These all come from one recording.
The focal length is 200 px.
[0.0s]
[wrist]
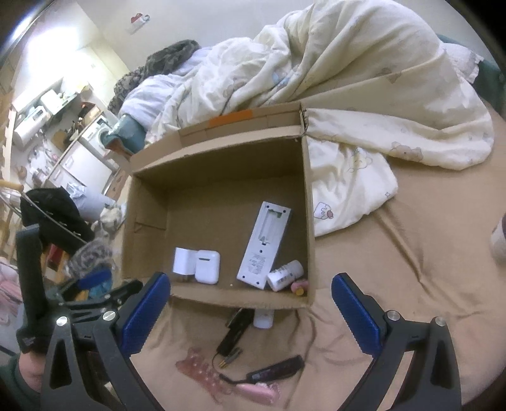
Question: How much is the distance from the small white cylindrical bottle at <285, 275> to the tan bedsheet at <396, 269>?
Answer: about 16.1 centimeters

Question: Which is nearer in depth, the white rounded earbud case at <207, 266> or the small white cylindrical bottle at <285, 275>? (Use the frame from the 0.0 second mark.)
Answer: the small white cylindrical bottle

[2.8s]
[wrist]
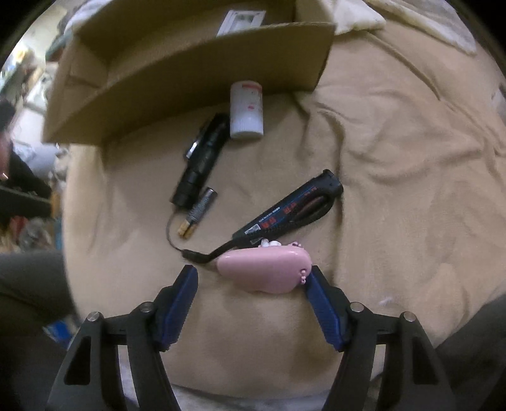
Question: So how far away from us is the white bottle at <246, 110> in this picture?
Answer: about 13.6 centimeters

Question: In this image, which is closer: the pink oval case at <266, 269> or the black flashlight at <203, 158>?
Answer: the pink oval case

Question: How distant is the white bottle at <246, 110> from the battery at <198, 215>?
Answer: about 9.1 centimeters

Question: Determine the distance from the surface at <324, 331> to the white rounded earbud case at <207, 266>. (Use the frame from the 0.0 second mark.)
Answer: about 19.9 centimeters

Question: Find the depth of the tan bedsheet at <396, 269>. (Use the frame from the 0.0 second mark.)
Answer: about 21.0 centimeters

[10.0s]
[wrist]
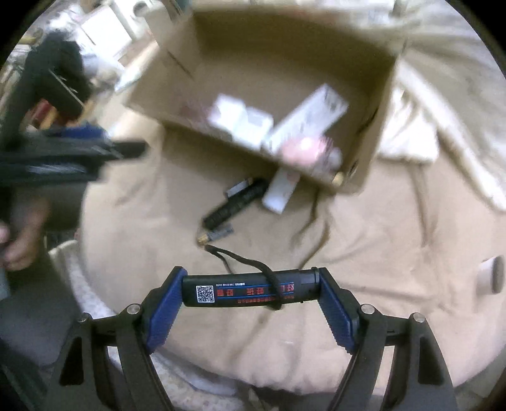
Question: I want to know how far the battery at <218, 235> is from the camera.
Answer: about 22.7 centimeters

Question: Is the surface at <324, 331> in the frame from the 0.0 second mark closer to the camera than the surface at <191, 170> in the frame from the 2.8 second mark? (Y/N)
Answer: N

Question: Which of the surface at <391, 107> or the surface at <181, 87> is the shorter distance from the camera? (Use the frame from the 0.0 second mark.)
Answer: the surface at <391, 107>

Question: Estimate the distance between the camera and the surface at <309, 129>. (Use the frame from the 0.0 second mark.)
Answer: about 32.8 centimeters

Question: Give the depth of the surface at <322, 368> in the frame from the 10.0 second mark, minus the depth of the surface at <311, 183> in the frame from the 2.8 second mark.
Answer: 5.2 centimeters

